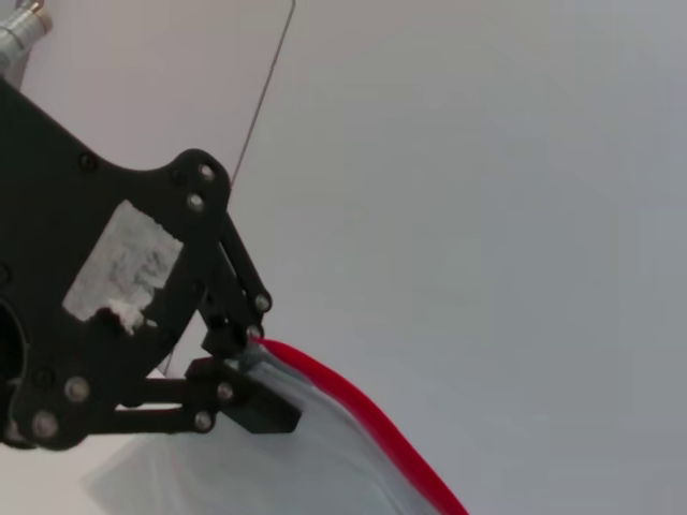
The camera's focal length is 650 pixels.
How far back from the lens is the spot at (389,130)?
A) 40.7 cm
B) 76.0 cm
A

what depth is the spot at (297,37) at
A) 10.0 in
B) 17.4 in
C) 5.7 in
B

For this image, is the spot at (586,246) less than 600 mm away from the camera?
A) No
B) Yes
B

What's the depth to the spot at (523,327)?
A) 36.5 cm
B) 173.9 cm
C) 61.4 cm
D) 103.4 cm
A

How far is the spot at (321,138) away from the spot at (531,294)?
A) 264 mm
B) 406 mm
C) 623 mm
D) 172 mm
D

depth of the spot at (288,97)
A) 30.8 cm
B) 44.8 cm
B

